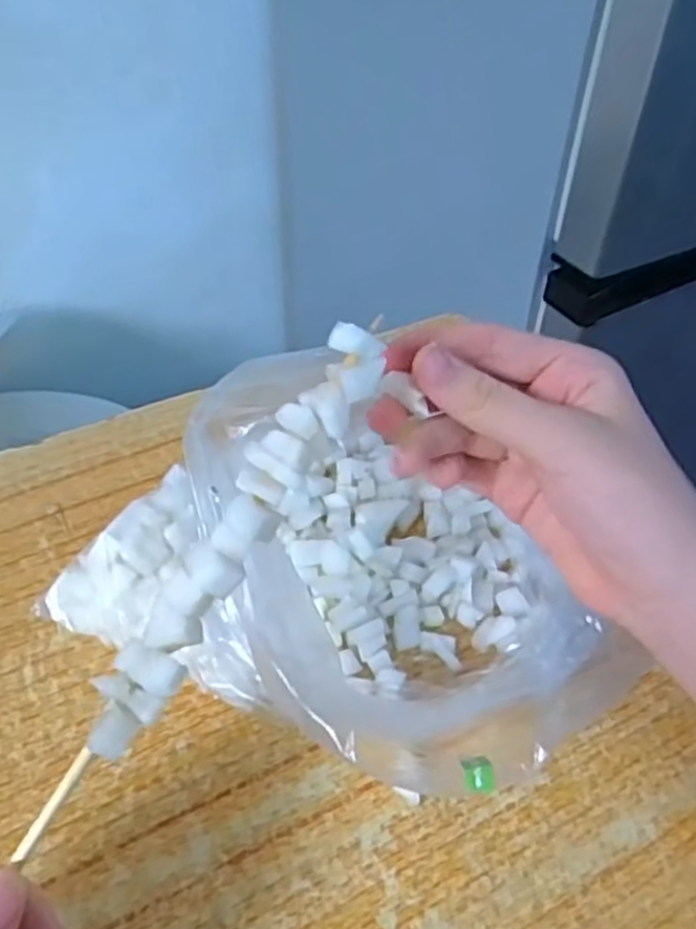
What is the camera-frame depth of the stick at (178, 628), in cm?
21.6
